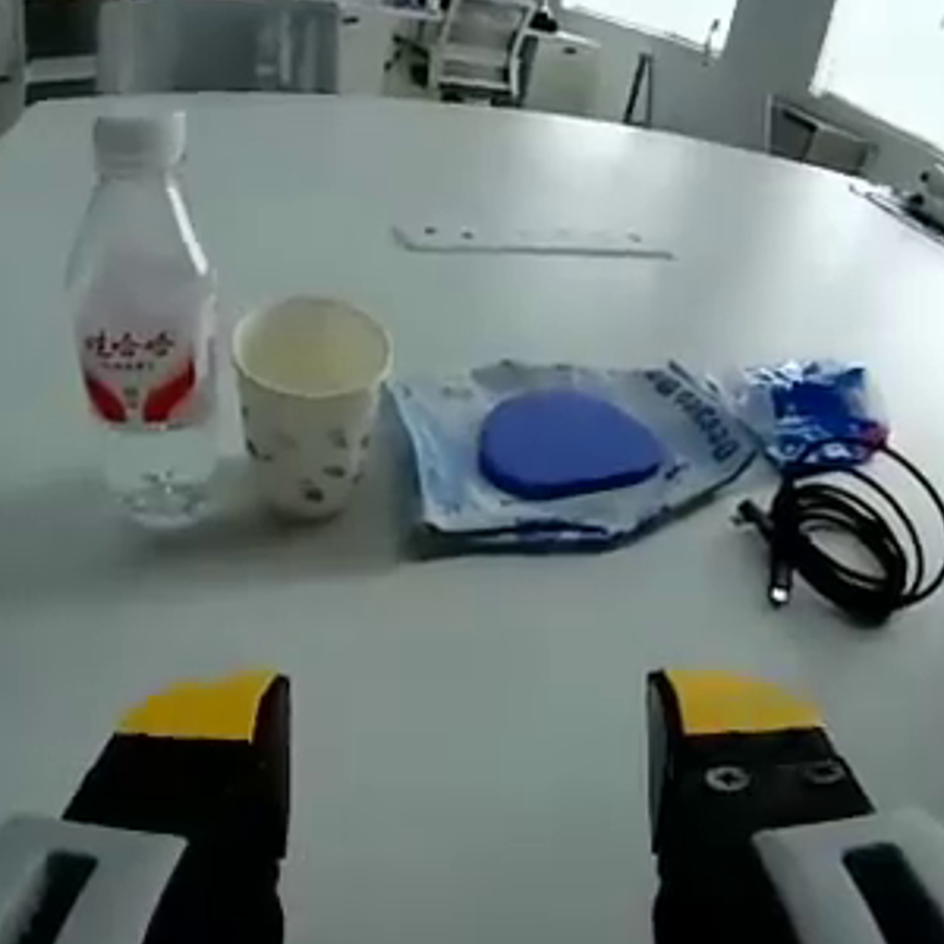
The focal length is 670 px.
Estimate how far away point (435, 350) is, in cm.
42.6
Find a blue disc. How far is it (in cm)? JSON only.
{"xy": [558, 442], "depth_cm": 35.3}
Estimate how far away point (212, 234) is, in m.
0.508
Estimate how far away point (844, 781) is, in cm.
6.8
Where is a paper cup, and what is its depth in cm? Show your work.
Location: (313, 360)
Edge pixels: (311, 300), (311, 517)
Apparent size = 517 - 300 = 217 px
Physical size ~ 9.6 cm
Distance = focal length * physical size / apparent size = 670 * 9.6 / 217 = 29.6 cm
